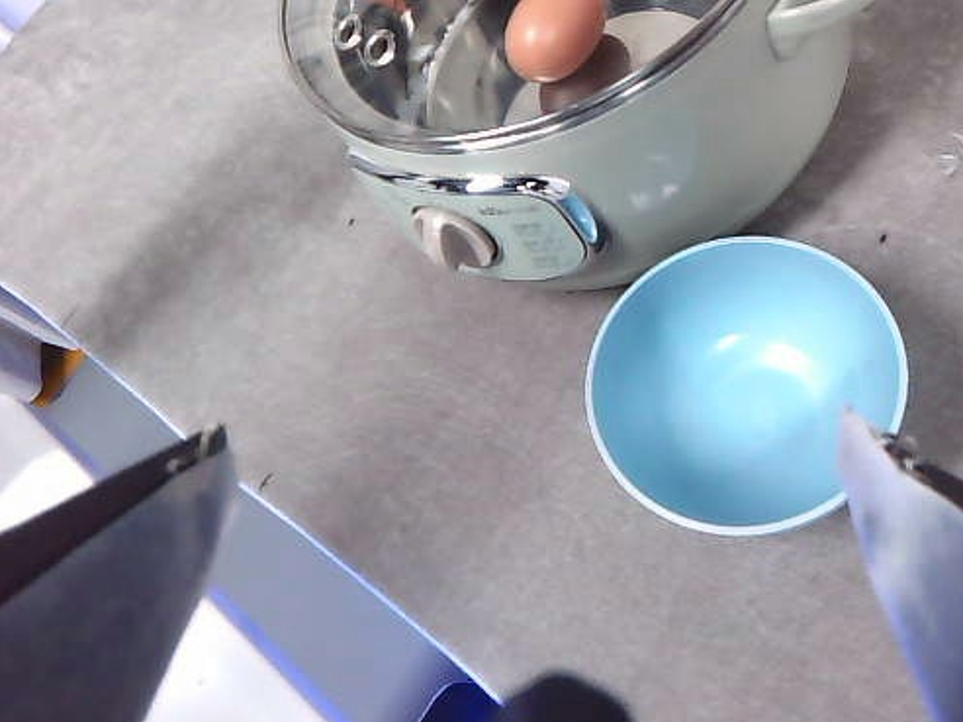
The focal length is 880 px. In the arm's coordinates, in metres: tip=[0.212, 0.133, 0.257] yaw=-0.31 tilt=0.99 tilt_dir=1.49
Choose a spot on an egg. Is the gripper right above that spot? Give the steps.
Egg: at (554, 24)
Going straight down, the gripper lands at: (759, 697)
Gap right in the picture ~ -0.047 m
Gap up in the picture ~ 0.277 m
Picture right, in the arm's axes = (cos(yaw), sin(yaw)) = (cos(-0.31), sin(-0.31)) = (0.952, -0.305)
Picture up, in the arm's axes = (-sin(yaw), cos(yaw)) = (0.305, 0.952)
Move = gap right * picture right + gap up * picture up = -0.047 * (0.952, -0.305) + 0.277 * (0.305, 0.952) = (0.040, 0.278) m
Goal = tip + move = (0.212, 0.133) + (0.040, 0.278) = (0.252, 0.411) m
Distance to move = sqrt(0.040**2 + 0.278**2) = 0.281 m
Lined up (within 0.02 m)? 0.281 >= 0.02, so no
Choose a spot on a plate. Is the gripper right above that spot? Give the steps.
Plate: at (748, 380)
Going straight down, the gripper lands at: (759, 697)
Gap right in the picture ~ 0.012 m
Gap up in the picture ~ 0.122 m
Picture right, in the arm's axes = (cos(yaw), sin(yaw)) = (cos(-0.31), sin(-0.31)) = (0.952, -0.305)
Picture up, in the arm's axes = (-sin(yaw), cos(yaw)) = (0.305, 0.952)
Move = gap right * picture right + gap up * picture up = 0.012 * (0.952, -0.305) + 0.122 * (0.305, 0.952) = (0.049, 0.112) m
Goal = tip + move = (0.212, 0.133) + (0.049, 0.112) = (0.261, 0.245) m
Distance to move = sqrt(0.049**2 + 0.112**2) = 0.122 m
Lined up (within 0.02 m)? 0.122 >= 0.02, so no
